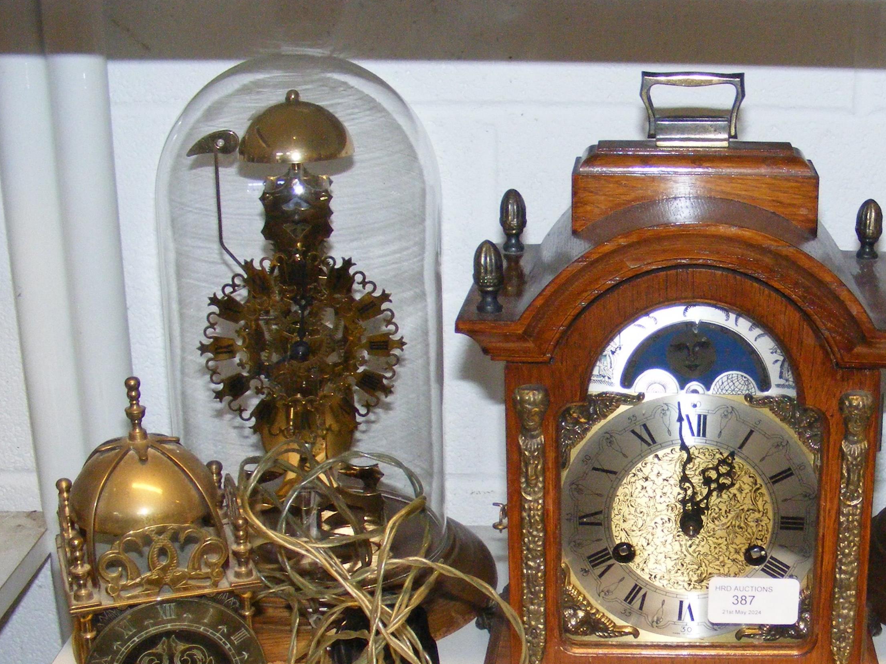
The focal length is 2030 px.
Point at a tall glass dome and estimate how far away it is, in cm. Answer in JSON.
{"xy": [357, 230], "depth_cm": 104.8}
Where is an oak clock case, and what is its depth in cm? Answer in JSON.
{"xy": [692, 453], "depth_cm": 90.9}
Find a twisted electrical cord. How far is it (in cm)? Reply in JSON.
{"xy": [368, 595], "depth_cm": 91.3}
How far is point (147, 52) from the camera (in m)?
1.060
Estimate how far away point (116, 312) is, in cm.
107.9
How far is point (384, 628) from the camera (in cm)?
90.8
